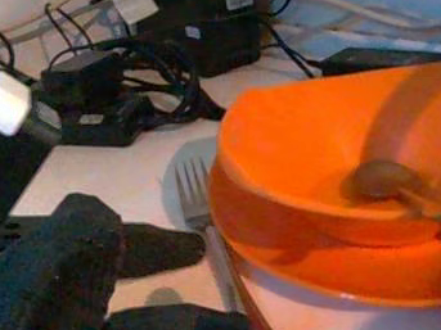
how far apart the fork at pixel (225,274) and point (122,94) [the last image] 27.6 cm
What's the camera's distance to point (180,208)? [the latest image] 36.2 cm
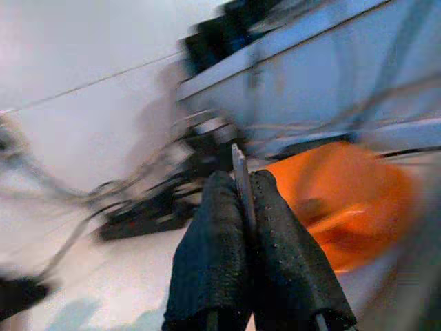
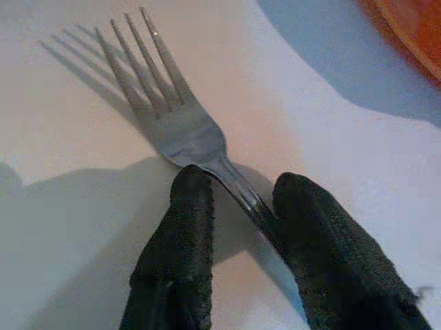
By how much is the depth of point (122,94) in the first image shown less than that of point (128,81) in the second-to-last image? 25.5 cm
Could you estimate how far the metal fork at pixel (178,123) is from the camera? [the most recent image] 11.3 cm
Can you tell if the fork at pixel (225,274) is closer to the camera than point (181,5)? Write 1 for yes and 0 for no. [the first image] 1
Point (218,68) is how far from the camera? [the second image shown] 63.2 cm
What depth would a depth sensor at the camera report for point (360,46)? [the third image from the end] 54.8 cm
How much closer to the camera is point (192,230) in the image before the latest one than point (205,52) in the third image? 6.1 cm
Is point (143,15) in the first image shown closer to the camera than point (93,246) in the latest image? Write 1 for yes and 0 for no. 0
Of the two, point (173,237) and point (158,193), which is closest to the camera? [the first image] point (173,237)
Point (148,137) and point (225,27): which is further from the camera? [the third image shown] point (225,27)
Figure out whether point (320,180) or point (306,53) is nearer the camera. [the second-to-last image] point (320,180)
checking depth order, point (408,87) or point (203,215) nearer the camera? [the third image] point (203,215)
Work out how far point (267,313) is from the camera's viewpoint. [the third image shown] 9.4 cm
